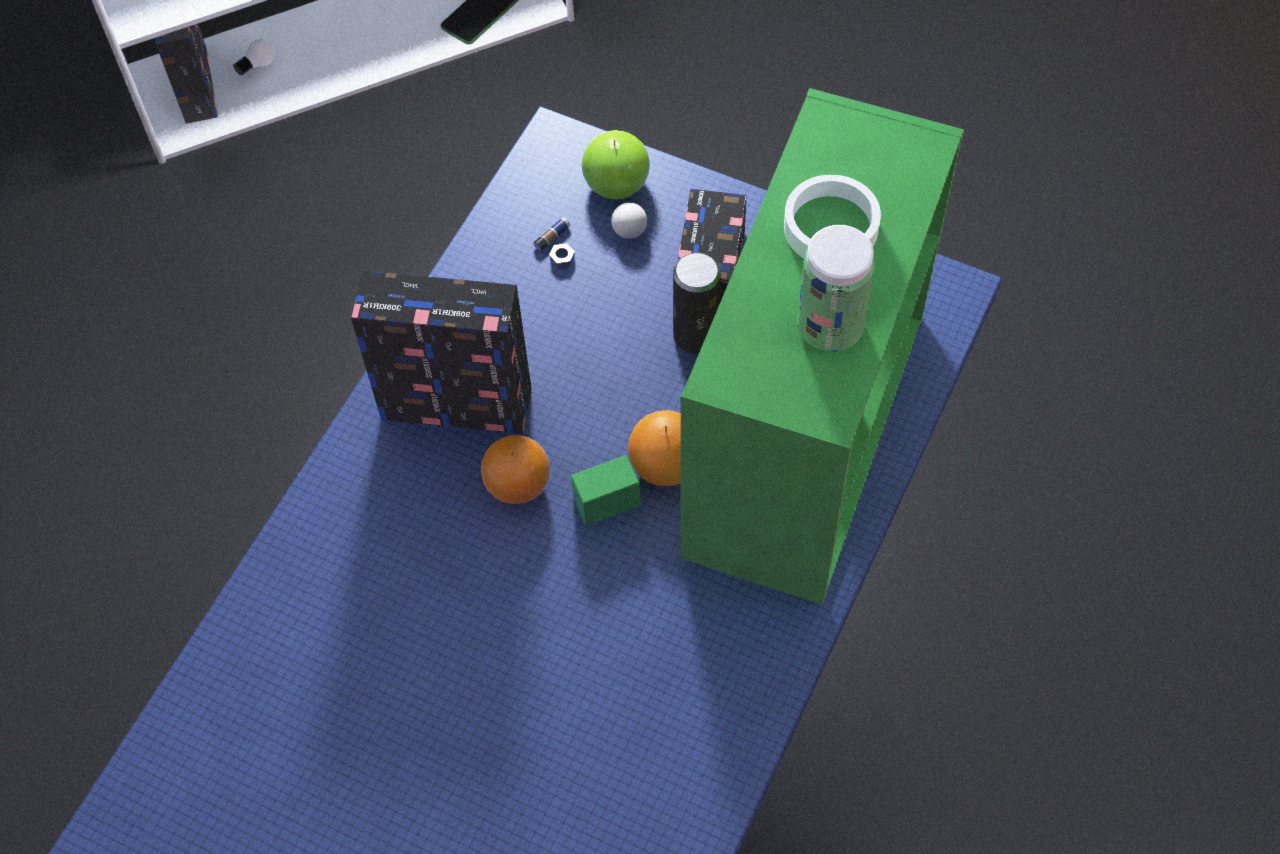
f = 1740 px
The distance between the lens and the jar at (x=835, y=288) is 1.5 m.
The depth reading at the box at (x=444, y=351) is 1.8 m.
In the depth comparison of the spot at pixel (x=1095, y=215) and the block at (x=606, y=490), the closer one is the block at (x=606, y=490).
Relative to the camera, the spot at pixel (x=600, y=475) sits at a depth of 1.9 m.
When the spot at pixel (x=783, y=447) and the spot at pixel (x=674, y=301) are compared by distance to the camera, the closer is the spot at pixel (x=783, y=447).
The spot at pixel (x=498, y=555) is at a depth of 1.9 m.
